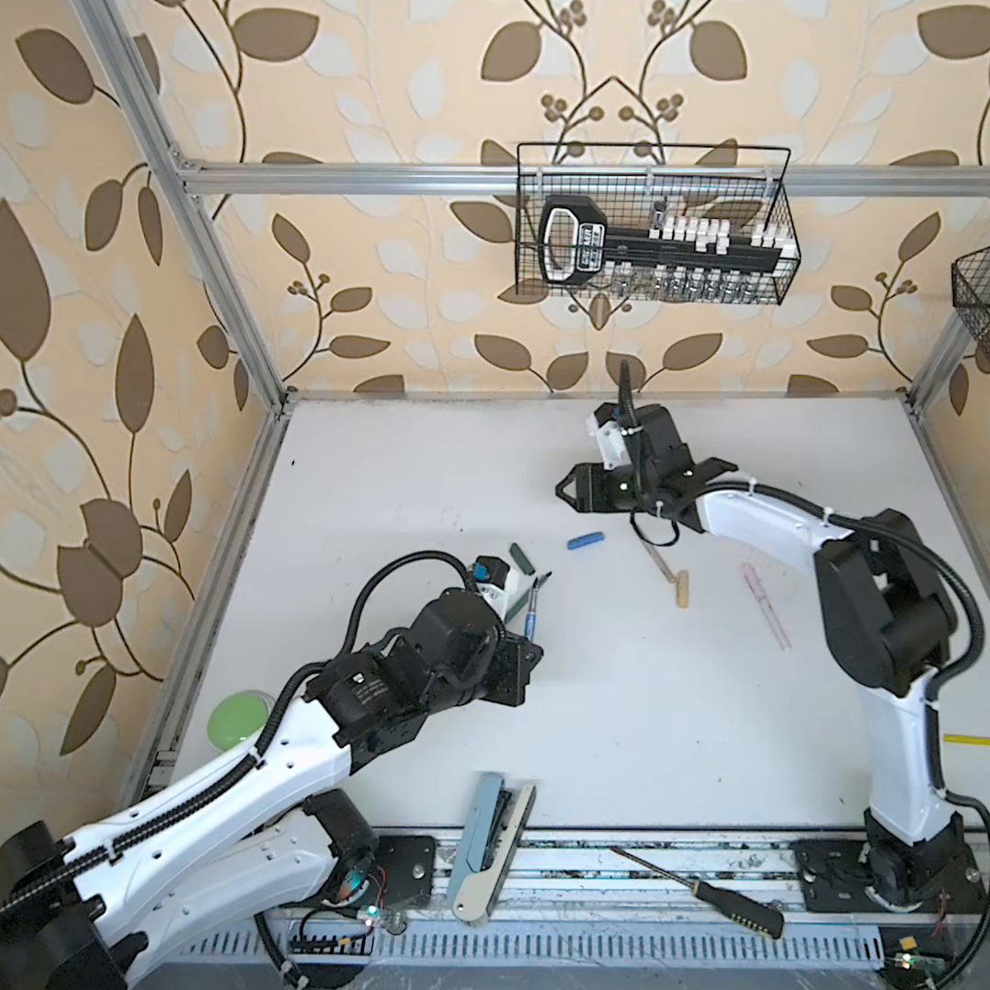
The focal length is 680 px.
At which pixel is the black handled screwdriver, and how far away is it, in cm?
(756, 916), 70.6 cm
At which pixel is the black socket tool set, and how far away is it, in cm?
(575, 241), 84.8 cm
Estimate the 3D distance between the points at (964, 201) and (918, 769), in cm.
78.9
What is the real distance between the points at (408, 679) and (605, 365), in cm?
75.5
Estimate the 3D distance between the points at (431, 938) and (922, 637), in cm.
58.5
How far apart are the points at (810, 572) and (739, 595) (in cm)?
42.9
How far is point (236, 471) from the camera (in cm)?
117.4
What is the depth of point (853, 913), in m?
0.731
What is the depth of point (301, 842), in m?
0.620
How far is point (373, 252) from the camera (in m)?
1.042
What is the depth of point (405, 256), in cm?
104.1
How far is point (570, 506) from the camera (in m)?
0.913
